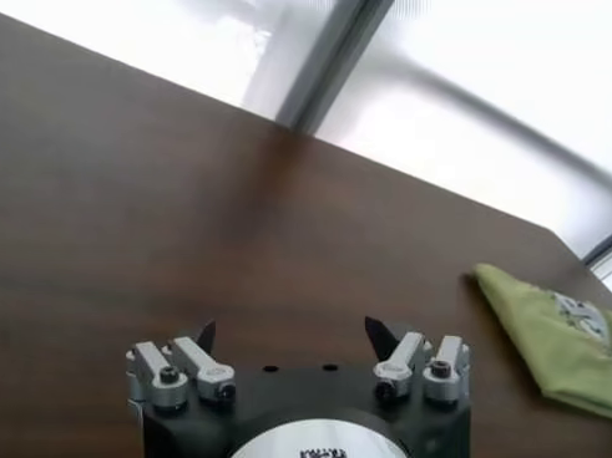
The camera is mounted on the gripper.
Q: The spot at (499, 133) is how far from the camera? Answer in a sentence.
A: The depth is 1.038 m.
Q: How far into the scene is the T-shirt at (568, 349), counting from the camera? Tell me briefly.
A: Depth: 0.512 m.
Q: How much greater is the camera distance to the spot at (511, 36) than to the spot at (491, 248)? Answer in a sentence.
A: It's 0.155 m farther away.
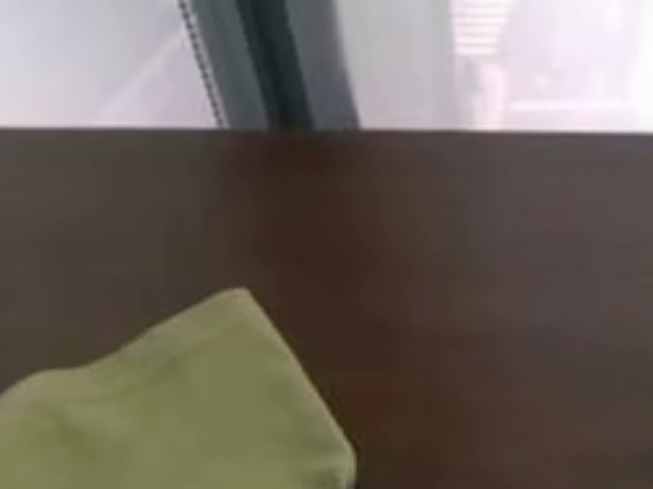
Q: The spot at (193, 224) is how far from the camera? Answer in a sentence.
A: The depth is 0.387 m.
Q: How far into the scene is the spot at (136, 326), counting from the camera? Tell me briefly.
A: Depth: 0.334 m.
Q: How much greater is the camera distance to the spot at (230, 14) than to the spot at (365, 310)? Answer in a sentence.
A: It's 0.260 m farther away.
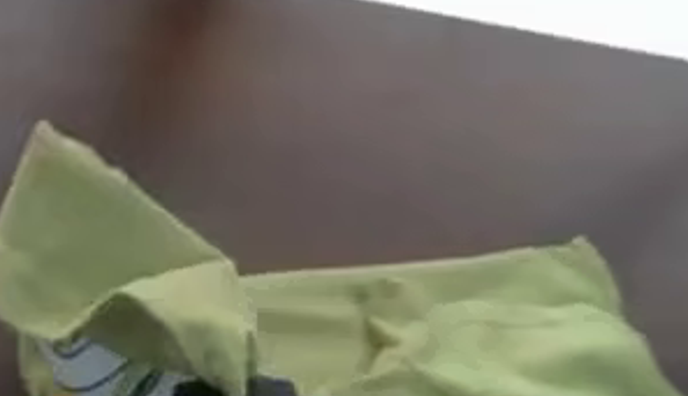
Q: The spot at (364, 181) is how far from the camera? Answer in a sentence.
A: The depth is 0.536 m.
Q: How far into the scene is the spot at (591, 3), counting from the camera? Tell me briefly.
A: Depth: 1.242 m.
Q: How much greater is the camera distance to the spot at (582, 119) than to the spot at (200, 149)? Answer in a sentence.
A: It's 0.300 m farther away.
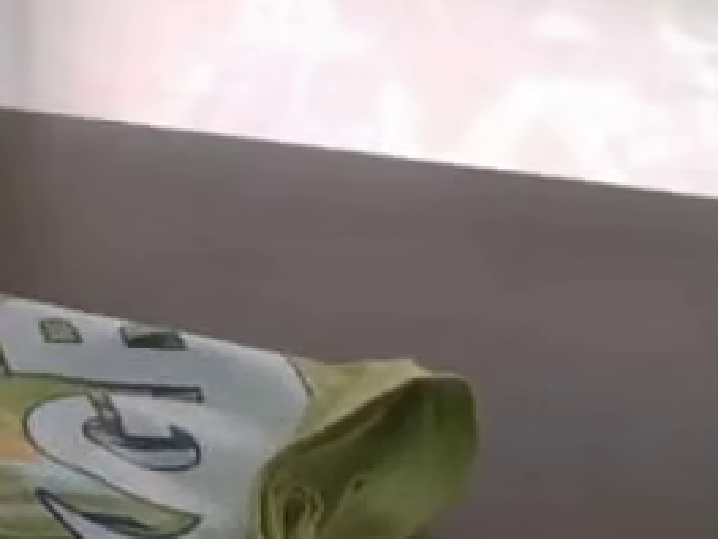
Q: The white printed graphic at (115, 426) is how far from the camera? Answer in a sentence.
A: The depth is 0.260 m.
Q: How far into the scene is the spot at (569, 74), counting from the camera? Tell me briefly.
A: Depth: 0.767 m.
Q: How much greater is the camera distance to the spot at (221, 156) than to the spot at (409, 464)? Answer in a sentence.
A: It's 0.289 m farther away.
